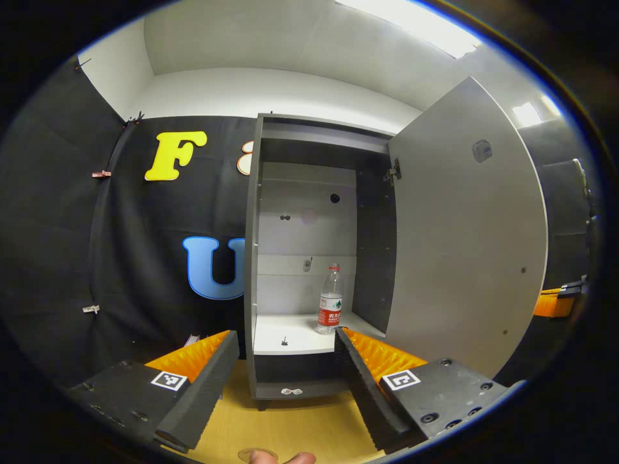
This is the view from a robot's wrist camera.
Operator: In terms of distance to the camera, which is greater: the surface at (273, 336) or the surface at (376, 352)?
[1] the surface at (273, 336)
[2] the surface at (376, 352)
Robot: 1
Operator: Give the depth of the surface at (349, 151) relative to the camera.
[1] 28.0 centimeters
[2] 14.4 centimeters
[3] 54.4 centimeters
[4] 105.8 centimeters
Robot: 3
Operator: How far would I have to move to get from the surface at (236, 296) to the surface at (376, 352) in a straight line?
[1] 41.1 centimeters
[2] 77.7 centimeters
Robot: 2
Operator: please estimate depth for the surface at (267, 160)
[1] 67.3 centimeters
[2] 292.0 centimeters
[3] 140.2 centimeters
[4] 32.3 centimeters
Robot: 1
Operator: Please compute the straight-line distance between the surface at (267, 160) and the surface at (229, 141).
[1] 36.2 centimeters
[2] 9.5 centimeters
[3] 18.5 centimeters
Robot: 1
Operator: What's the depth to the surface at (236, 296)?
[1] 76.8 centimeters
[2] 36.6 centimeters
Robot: 1
